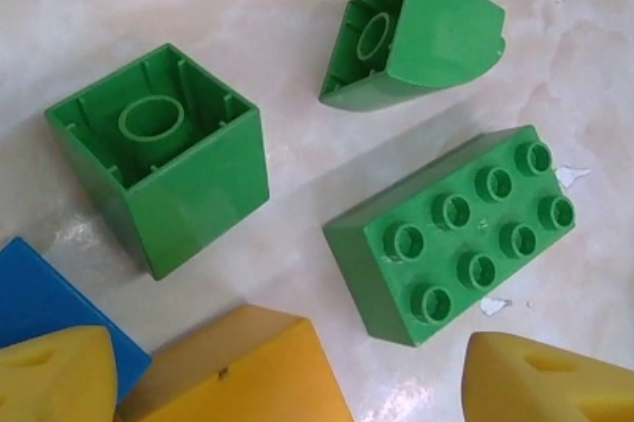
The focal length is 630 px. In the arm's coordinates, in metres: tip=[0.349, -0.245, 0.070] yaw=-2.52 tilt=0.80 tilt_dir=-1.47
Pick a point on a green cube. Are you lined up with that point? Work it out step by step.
Green cube: pixel (162, 143)
Going straight down, the gripper lands at: (217, 341)
Offset right in the picture: about -0.013 m
Offset up in the picture: about 0.037 m
Picture right, in the arm's axes = (cos(yaw), sin(yaw)) = (cos(-2.52), sin(-2.52)) = (-0.813, -0.582)
Picture up, in the arm's axes = (-sin(yaw), cos(yaw)) = (0.582, -0.813)
Move = offset right * picture right + offset up * picture up = -0.013 * (-0.813, -0.582) + 0.037 * (0.582, -0.813) = (0.032, -0.023) m
Target = tip + move = (0.349, -0.245) + (0.032, -0.023) = (0.381, -0.268) m
Distance to move = sqrt(0.032^2 + (-0.023)^2) = 0.039 m
Lined up (within 0.02 m)? 0.039 >= 0.02, so no
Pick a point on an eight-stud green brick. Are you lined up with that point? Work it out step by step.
Eight-stud green brick: pixel (427, 246)
Going straight down, the gripper lands at: (217, 341)
Offset right in the picture: about 0.054 m
Offset up in the picture: about 0.019 m
Picture right, in the arm's axes = (cos(yaw), sin(yaw)) = (cos(-2.52), sin(-2.52)) = (-0.813, -0.582)
Picture up, in the arm's axes = (-sin(yaw), cos(yaw)) = (0.582, -0.813)
Move = offset right * picture right + offset up * picture up = 0.054 * (-0.813, -0.582) + 0.019 * (0.582, -0.813) = (-0.033, -0.047) m
Target = tip + move = (0.349, -0.245) + (-0.033, -0.047) = (0.316, -0.292) m
Distance to move = sqrt((-0.033)^2 + (-0.047)^2) = 0.057 m
Lined up (within 0.02 m)? 0.057 >= 0.02, so no
